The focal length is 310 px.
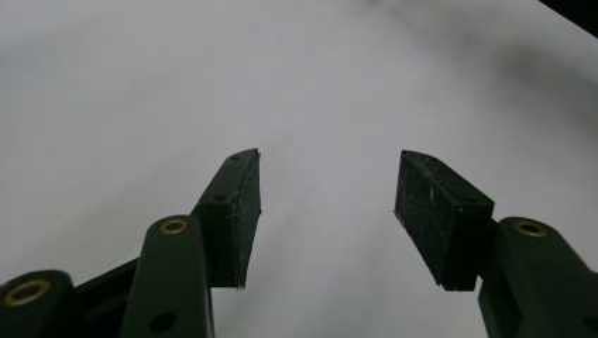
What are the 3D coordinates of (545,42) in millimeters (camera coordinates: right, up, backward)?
(266, 137, -329)

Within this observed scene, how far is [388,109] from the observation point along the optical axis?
0.227 meters

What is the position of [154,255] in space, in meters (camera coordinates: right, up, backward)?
(-0.029, -0.017, -0.061)

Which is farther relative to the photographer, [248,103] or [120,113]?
[248,103]

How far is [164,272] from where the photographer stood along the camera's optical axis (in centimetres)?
5.7

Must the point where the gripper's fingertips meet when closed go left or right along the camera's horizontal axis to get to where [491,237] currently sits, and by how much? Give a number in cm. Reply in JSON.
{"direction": "right", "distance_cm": 3.7}

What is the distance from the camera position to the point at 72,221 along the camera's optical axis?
141 mm

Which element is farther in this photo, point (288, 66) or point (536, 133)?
point (536, 133)

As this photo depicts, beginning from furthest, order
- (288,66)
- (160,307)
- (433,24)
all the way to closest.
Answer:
(433,24) > (288,66) > (160,307)

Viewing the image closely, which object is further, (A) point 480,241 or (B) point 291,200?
(B) point 291,200

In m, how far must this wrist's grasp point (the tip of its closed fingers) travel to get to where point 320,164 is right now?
0.080

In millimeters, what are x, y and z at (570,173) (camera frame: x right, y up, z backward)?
(222, -4, -249)

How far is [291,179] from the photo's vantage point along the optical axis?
0.593 ft

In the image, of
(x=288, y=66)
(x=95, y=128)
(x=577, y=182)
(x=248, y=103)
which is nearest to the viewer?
(x=95, y=128)

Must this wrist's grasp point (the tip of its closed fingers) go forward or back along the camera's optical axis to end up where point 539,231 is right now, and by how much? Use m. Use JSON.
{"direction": "back", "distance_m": 0.043}

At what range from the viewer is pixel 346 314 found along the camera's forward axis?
15.5 cm

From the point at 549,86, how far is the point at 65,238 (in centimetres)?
39.9

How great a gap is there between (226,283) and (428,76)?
24.3 cm

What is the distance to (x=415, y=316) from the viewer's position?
16.4cm

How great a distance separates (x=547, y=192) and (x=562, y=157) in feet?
0.152

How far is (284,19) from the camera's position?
0.241 m

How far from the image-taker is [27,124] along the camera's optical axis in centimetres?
15.6

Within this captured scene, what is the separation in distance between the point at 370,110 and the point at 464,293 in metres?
0.132

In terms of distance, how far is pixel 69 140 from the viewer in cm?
15.8

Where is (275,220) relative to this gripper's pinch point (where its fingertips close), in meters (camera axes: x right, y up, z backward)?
(-0.023, -0.026, -0.056)

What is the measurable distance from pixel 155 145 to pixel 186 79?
51mm

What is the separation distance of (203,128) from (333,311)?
0.124 metres
